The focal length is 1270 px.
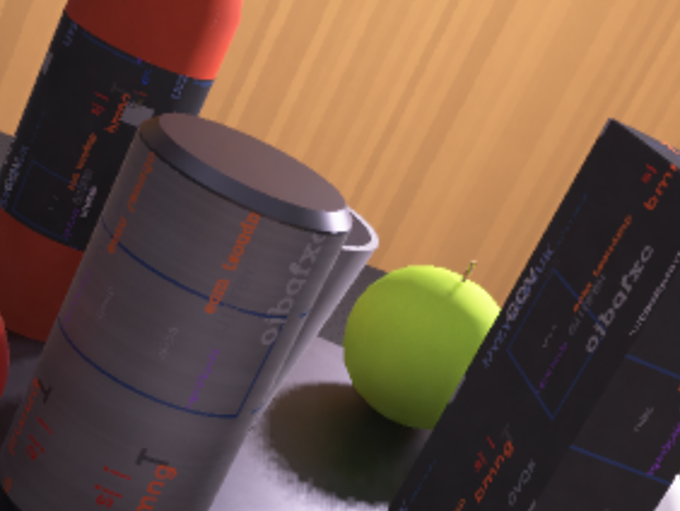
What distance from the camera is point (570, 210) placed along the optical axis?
416mm

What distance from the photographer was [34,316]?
1.575 ft

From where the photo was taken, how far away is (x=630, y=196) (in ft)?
1.260

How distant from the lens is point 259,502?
1.465ft

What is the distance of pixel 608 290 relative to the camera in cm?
37.4

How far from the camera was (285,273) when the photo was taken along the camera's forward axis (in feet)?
1.129

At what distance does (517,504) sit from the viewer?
1.230 feet

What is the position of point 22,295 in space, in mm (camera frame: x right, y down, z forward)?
(-119, 15, 477)

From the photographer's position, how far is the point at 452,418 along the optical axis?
438 millimetres

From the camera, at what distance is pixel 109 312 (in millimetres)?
347
